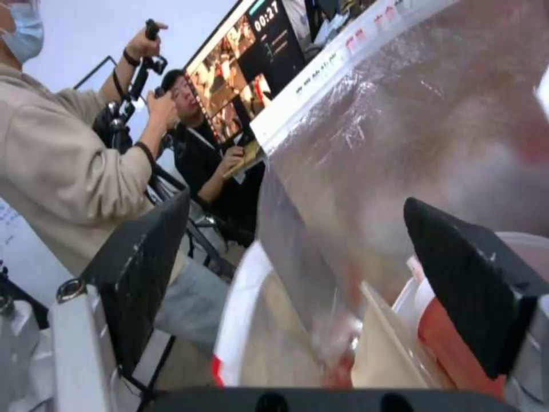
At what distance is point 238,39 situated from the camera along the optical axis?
123.6cm

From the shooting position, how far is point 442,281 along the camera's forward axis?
4.12 inches

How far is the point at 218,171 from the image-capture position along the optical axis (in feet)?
5.278

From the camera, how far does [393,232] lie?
0.365 m

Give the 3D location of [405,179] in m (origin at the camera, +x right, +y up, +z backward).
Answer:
(0.161, 0.026, -0.343)

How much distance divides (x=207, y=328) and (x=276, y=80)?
856 millimetres

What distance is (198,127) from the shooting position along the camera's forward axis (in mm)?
1701

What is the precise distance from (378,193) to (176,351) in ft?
7.771

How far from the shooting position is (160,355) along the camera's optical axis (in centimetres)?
231.3

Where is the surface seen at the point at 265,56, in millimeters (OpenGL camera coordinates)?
(-40, 500, -1230)

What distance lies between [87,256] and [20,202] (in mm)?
198

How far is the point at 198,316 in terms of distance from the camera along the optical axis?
1069 mm

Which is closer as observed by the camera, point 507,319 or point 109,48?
point 507,319

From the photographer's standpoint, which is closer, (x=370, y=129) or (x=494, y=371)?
(x=494, y=371)

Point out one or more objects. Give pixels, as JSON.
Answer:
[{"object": "beige bowl", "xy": [381, 348]}]

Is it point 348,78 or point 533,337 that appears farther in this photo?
point 348,78

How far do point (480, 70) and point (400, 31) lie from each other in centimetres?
7.6

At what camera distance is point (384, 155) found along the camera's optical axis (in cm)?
33.6
